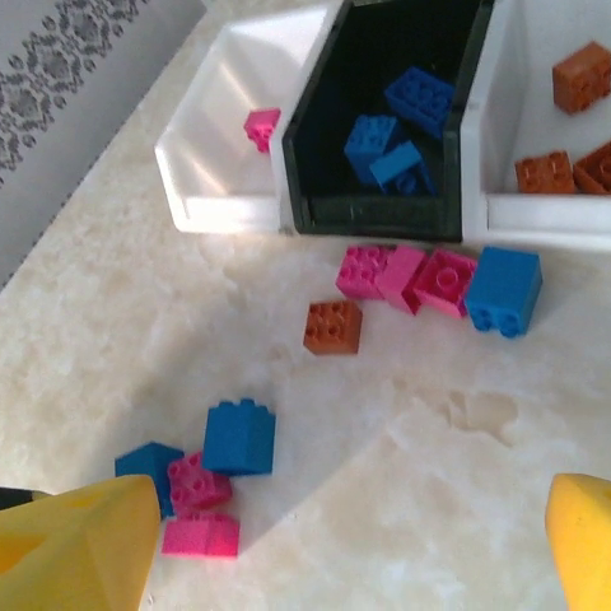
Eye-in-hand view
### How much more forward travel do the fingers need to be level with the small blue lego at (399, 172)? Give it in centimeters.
Roughly 25.6 centimeters

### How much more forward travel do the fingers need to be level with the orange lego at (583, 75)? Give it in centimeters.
Roughly 28.3 centimeters

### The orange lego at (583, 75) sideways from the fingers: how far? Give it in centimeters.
Right 15.0 centimeters

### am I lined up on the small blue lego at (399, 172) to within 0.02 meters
No

